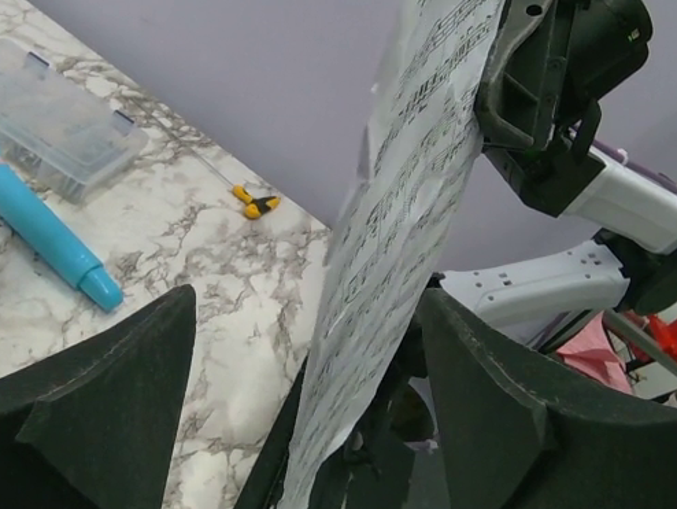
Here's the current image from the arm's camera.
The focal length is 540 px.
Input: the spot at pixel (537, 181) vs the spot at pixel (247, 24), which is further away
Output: the spot at pixel (247, 24)
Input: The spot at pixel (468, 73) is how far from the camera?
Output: 20.2 centimeters
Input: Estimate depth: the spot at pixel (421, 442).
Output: 60.0 centimeters
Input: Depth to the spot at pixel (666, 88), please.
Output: 66.4 centimeters
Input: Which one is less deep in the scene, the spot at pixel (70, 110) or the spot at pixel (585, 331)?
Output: the spot at pixel (70, 110)
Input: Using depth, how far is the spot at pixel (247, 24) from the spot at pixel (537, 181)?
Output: 52.7 centimeters
